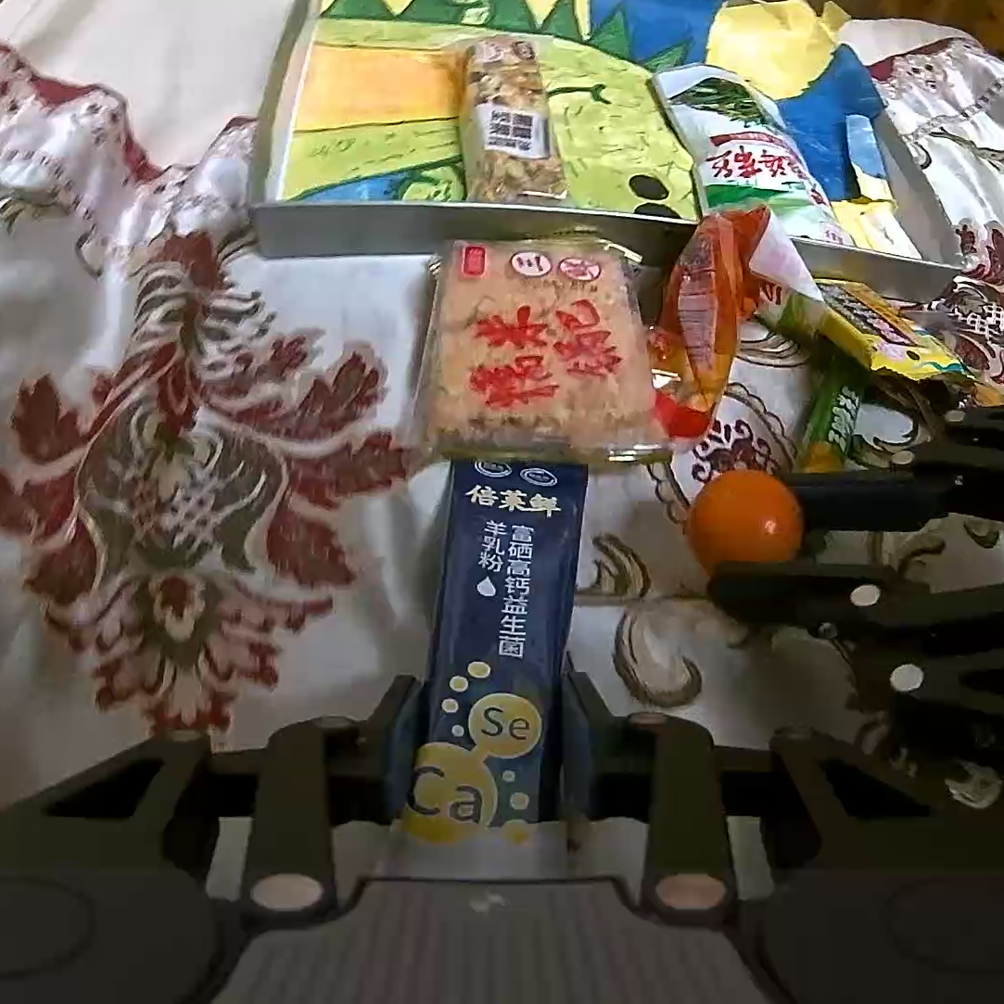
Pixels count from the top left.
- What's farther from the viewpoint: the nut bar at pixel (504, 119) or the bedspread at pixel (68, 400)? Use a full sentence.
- Checking the nut bar at pixel (504, 119) against the bedspread at pixel (68, 400), the farther from the camera turns out to be the nut bar.
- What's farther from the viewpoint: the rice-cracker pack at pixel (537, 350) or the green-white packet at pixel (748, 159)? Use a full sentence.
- Checking the rice-cracker pack at pixel (537, 350) against the green-white packet at pixel (748, 159), the farther from the camera turns out to be the green-white packet.
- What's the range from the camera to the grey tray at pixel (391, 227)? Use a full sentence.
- The distance between the lens and the grey tray at pixel (391, 227) is 257 millimetres.
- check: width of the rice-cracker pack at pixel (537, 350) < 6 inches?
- yes
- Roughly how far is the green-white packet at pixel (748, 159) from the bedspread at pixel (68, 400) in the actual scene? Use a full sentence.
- The distance from the green-white packet at pixel (748, 159) to the bedspread at pixel (68, 400) is 327 millimetres.
